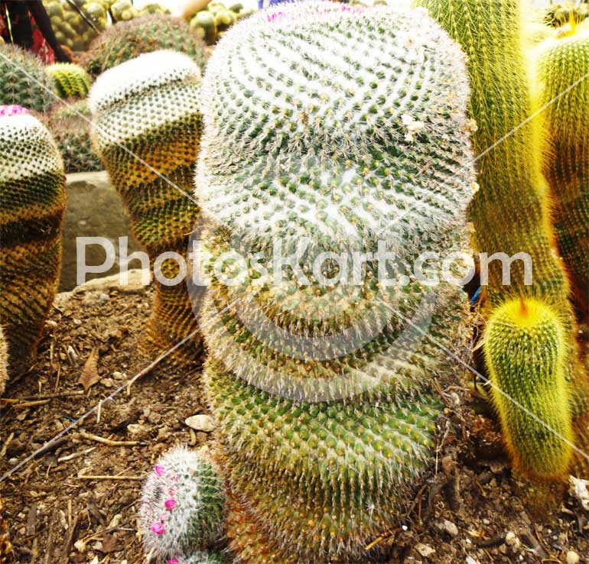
Planning a pinch grasp: is the yellow spined cactus stem at (532, 387) narrower than the 8.8 cm finger gap? Return a boolean. -> True
Quick one: is the columnar cactus at (322, 341) under 10 cm wide? Return a boolean. -> False
In the real world, how wide is the cactus crown at (182, 504)? -> About 5.8 cm
How long does the columnar cactus at (322, 341) measure from end to end? -> About 33.1 cm
How long is the yellow spined cactus stem at (532, 387) at its longest point? -> About 13.8 cm
